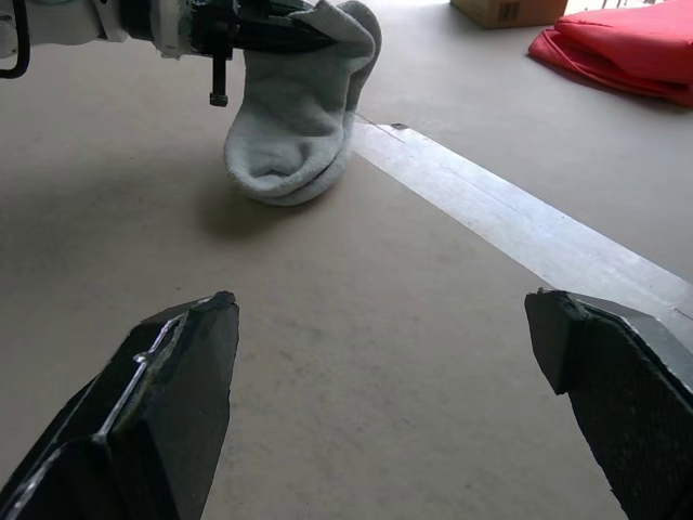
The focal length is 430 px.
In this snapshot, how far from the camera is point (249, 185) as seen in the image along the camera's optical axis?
0.841 ft

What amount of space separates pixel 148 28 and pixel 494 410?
29.5cm

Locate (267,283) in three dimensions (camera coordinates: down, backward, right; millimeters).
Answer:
(12, -226, -41)

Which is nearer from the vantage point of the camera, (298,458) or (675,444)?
(675,444)

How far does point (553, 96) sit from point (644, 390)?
1.195ft

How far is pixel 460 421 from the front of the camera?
0.165 meters

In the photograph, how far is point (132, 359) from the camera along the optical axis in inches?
2.65

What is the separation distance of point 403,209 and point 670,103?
0.278 meters

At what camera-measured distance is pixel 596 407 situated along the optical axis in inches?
3.10

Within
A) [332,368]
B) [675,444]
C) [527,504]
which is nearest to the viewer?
[675,444]

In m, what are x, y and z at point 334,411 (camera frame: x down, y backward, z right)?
(0.061, -0.172, -0.005)

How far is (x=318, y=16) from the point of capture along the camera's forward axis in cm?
26.9

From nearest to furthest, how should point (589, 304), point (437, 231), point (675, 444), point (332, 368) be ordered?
point (675, 444) < point (589, 304) < point (332, 368) < point (437, 231)

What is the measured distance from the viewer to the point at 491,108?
0.351 metres

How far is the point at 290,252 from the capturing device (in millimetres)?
241

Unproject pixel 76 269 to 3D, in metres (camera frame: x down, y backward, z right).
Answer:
(0.005, -0.242, -0.155)

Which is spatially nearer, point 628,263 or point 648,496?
point 648,496

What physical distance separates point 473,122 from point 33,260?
31.9 cm

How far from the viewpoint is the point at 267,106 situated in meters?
0.291

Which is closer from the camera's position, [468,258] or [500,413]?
[500,413]

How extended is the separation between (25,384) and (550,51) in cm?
51.1

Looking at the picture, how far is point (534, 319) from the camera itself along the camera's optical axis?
0.331 ft

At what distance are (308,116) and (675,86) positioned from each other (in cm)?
32.8
